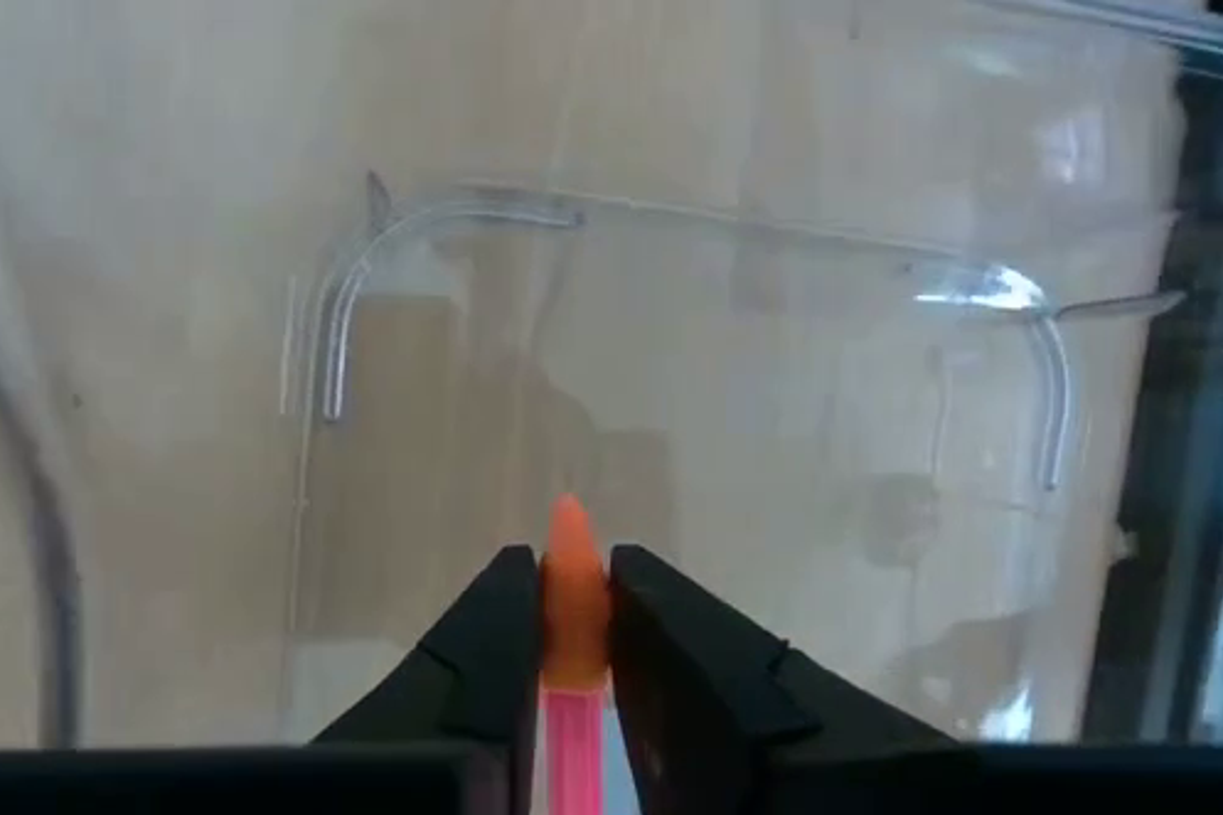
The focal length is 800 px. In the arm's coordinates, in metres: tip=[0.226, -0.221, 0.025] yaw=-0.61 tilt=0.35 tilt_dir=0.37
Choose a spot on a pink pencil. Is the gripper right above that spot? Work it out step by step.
Pink pencil: pixel (569, 646)
Going straight down, the gripper lands at: (513, 544)
Offset right in the picture ≈ -0.004 m
Offset up in the picture ≈ -0.003 m
Picture right, in the arm's axes = (cos(yaw), sin(yaw)) = (cos(-0.61), sin(-0.61)) = (0.820, -0.573)
Picture up, in the arm's axes = (-sin(yaw), cos(yaw)) = (0.573, 0.820)
Move = offset right × picture right + offset up × picture up = -0.004 × (0.820, -0.573) + (-0.003) × (0.573, 0.820) = (-0.005, 0.000) m
Goal = tip + move = (0.226, -0.221) + (-0.005, 0.000) = (0.221, -0.221) m
Distance to move = √((-0.005)² + 0.000²) = 0.005 m
Lined up (within 0.02 m)? 0.005 < 0.02, so yes
